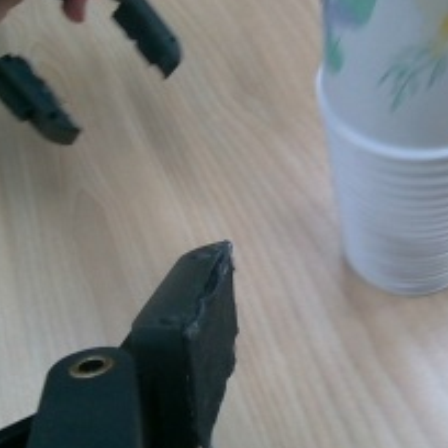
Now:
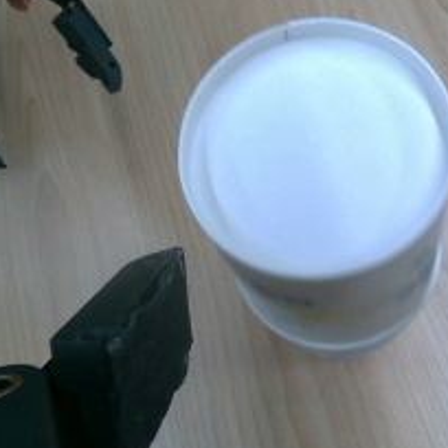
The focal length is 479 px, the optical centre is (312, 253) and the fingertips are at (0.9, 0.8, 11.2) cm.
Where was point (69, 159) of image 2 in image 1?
[104, 173]
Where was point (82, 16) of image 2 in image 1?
[139, 2]
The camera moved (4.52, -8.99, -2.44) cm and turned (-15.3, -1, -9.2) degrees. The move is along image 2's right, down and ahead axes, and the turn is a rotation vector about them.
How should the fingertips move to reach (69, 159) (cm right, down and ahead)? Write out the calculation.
In image 1: (104, 173)
Lens distortion: small
With the camera's turn undone = (104, 173) rotated by (15.3, 1, 9.2) degrees = (122, -2)
Parallax in y = -2 - 159 = -161 px
Pixels from centre = -2 - 253 = -255 px
Depth = (focal length * move down - pixels from centre * move ahead) / parallax = (479 * (-8.99) - (-255) * (-2.44)) / (-161) = (-4306.21 - 622.2) / (-161) = -4928.41 / (-161) = 30.6 cm
Right of the camera ≈ -15.7 cm
Down from the camera ≈ -6.1 cm
Offset = (right, down, depth) - fingertips = (-15.7, -6.1, 30.6) - (0.9, 0.8, 11.2) = (-16.6, -6.9, 19.4) cm
If I closed now, would that point be between the fingertips? no
